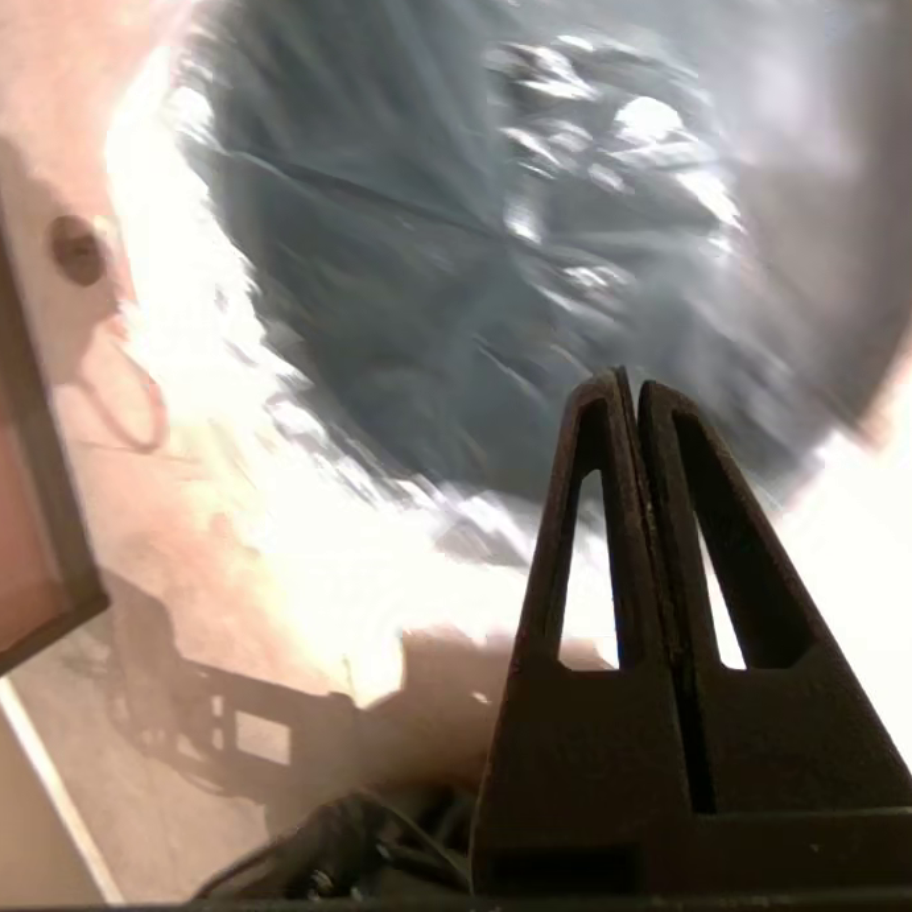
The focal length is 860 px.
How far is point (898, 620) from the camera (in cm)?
56.4
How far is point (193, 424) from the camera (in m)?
0.744
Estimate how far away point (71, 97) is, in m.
0.665
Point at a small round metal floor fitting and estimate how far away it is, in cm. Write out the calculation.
Position in the image: (75, 247)
Edge pixels: (58, 218), (95, 282)
Span in pixels = sqrt((95 - 58)^2 + (282 - 218)^2) = 74 px
True span: about 6.0 cm
Distance from the camera = focal length * true span / span in pixels = 860 * 6.0 / 74 = 69.7 cm
